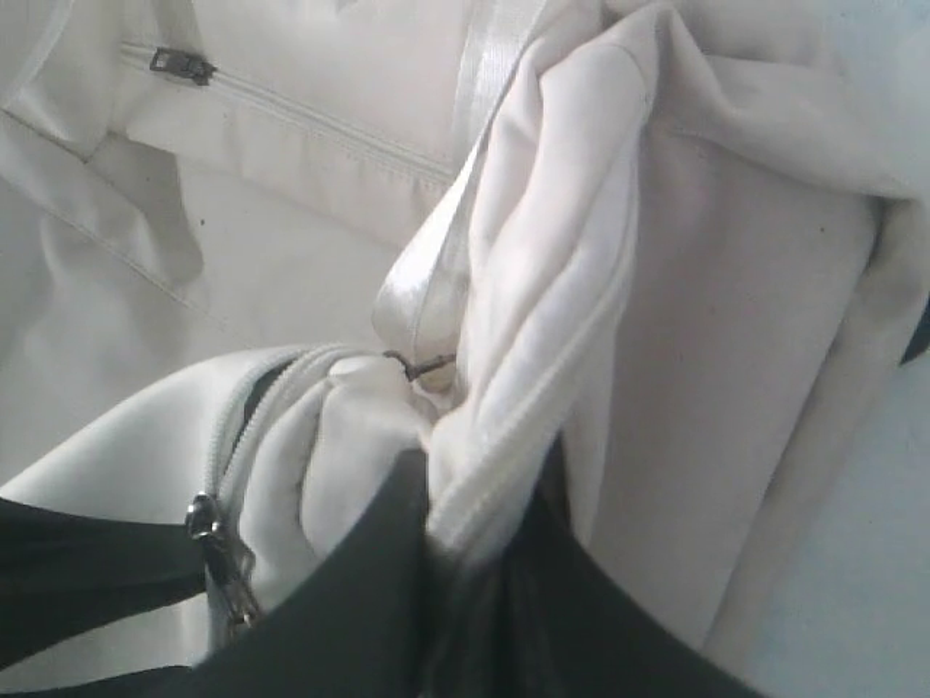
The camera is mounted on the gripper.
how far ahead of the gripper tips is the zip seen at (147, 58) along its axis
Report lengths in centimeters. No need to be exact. 25cm
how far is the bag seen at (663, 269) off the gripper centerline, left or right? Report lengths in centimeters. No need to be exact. right: 5cm
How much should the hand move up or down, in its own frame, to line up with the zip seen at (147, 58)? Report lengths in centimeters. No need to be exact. up: 7cm
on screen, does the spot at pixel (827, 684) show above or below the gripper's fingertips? below
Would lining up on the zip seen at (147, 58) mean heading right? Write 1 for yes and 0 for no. 0
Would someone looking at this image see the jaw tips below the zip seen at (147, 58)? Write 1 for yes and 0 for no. 1
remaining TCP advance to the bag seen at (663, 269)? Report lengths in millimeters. 80mm
